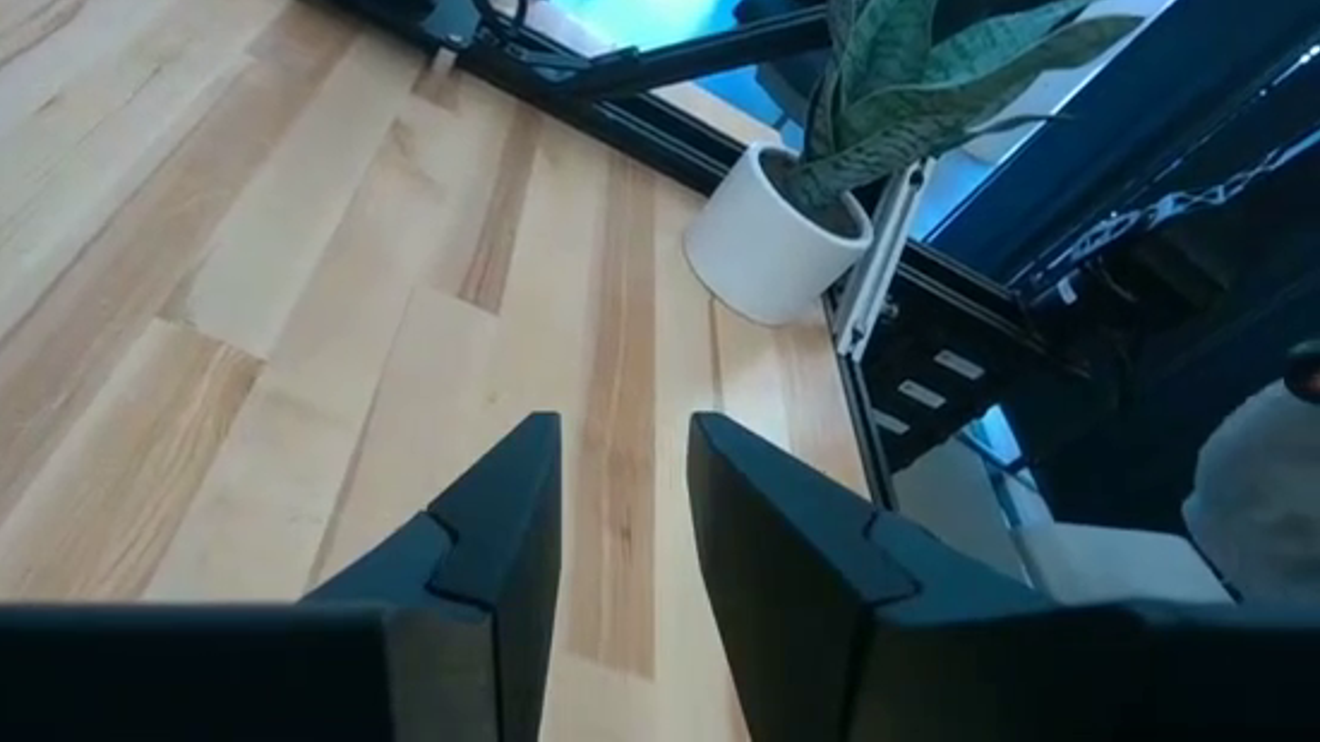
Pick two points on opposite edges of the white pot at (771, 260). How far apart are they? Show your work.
True size ~ 9.0 cm
Edge pixels: (714, 196), (832, 282)
Size in pixels = sqrt((832 - 714)**2 + (282 - 196)**2) = 146 px
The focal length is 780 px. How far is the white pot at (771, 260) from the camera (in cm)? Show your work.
Depth = focal length * true size / size in pixels = 780 * 9.0 / 146 = 48.1 cm
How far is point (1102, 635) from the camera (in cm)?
3.7
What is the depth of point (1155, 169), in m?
2.245
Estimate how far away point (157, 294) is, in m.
0.298
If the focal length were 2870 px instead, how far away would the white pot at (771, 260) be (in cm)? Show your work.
Depth = focal length * true size / size in pixels = 2870 * 9.0 / 146 = 176.9 cm
